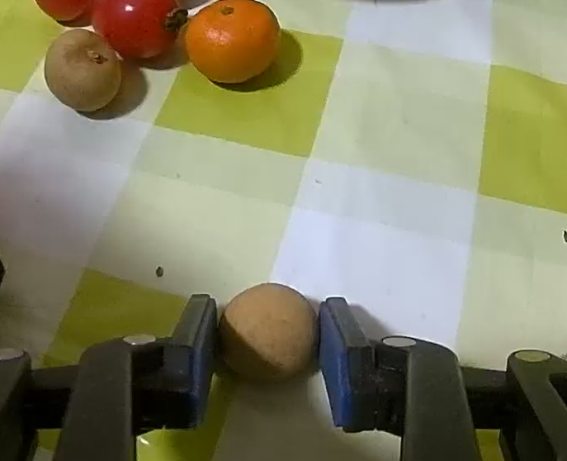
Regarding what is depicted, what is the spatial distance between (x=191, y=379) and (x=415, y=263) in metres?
0.10

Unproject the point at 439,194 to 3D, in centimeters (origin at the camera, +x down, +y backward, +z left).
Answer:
(-1.1, -19.0, -4.9)

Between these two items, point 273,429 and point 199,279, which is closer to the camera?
point 273,429

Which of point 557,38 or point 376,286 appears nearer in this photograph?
point 376,286

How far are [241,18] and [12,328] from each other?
12.4cm

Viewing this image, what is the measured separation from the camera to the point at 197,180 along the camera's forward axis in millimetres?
195

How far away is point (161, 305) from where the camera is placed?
0.17m

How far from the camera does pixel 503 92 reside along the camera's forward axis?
20.8 cm

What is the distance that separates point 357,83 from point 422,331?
0.299 feet

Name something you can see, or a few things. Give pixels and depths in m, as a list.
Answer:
- yellow-checked cloth [507,133]: 0.200 m
- small tan longan [266,330]: 0.135 m

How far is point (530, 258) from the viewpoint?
17.9 cm

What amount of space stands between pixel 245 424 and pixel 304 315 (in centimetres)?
4.0

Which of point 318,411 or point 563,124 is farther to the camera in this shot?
point 563,124

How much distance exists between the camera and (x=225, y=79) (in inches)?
8.03

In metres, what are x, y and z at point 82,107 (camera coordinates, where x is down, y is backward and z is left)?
(-0.041, -0.198, 0.068)

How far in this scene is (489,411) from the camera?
91mm

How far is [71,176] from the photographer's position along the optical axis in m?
0.20

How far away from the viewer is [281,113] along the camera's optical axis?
20.7 cm
